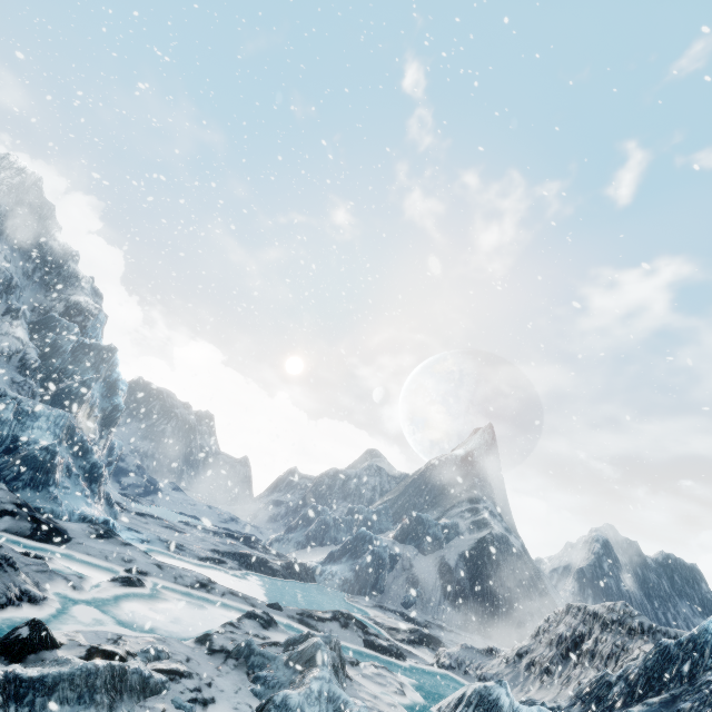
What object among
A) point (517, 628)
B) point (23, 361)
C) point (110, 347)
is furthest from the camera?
point (110, 347)

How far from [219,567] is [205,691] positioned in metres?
17.7

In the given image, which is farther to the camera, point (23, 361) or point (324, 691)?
point (23, 361)

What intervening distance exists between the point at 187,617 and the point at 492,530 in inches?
1702

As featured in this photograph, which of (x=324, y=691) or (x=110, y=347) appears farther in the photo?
(x=110, y=347)

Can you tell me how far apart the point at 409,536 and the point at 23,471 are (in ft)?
127

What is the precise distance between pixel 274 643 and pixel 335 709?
9.39 ft

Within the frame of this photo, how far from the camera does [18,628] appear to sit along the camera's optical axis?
6312 mm

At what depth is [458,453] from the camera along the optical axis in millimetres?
70375

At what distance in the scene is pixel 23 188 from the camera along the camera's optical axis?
39312 millimetres

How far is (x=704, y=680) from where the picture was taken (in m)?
10.4

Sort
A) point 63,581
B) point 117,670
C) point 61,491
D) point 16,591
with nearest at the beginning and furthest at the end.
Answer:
point 117,670 < point 16,591 < point 63,581 < point 61,491

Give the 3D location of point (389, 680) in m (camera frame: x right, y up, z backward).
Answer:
(1.15, -10.99, -12.06)

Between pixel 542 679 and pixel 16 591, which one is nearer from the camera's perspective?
pixel 16 591

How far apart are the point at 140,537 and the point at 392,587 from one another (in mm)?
25472

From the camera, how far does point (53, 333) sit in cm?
3609

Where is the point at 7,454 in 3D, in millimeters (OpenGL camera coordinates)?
(-18798, -5307, -19188)

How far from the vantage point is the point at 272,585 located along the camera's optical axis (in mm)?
24906

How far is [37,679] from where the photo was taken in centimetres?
528

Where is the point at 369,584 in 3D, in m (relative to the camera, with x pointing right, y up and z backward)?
(1.37, -22.60, -35.19)

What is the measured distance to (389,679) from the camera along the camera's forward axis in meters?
12.2

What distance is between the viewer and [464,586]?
1454 inches

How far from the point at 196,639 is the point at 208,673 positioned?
2146 mm
